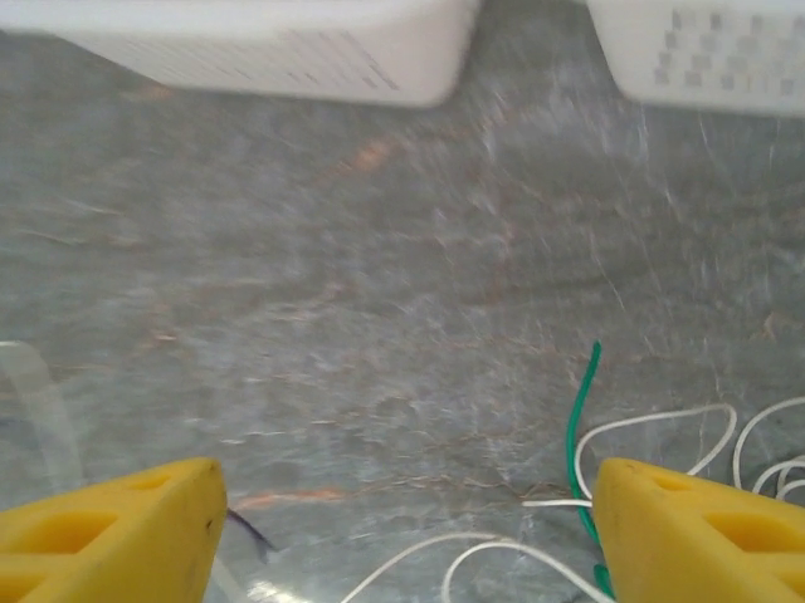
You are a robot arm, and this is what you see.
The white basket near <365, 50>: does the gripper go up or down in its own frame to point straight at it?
Up.
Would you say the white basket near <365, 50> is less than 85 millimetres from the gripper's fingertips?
No.
